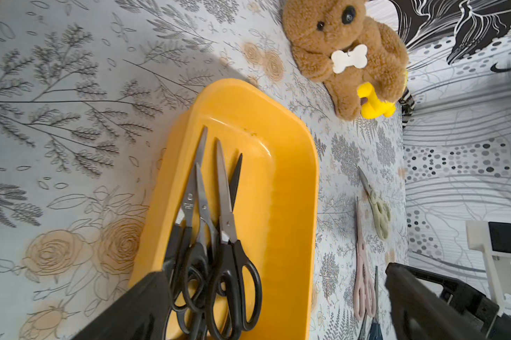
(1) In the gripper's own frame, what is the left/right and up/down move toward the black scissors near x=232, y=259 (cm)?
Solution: left 3.7 centimetres / down 9.6 centimetres
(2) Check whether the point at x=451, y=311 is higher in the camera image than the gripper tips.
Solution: no
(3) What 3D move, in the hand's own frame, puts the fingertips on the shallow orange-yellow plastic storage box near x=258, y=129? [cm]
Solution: left 1.7 centimetres / down 2.2 centimetres / forward 19.5 centimetres
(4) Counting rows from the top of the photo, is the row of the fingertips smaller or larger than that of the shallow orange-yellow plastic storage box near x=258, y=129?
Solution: larger
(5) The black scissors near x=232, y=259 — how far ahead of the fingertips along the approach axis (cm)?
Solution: 8.7 centimetres
